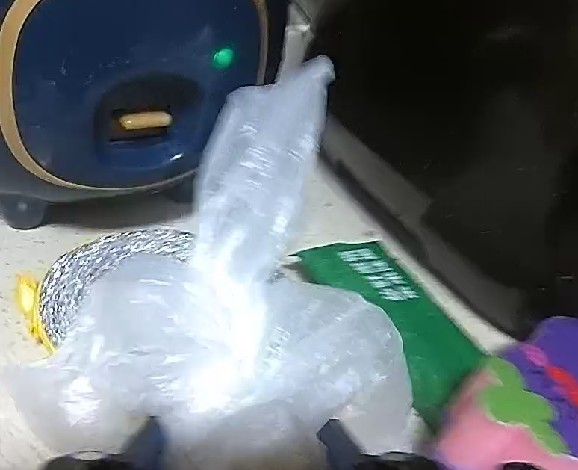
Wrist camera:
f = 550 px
1. What depth does the camera see the surface at x=493, y=39 at? Use mm.
233
2. Which of the two, the surface at x=348, y=199 or the surface at x=270, y=217, is further from the camera?
surface at x=348, y=199
3. the depth at the surface at x=131, y=303? Use mm.
141
4. what depth is the surface at x=343, y=25 at
Use mm.
328
5. What's the depth of the surface at x=109, y=36 in this frame? Use mm.
192
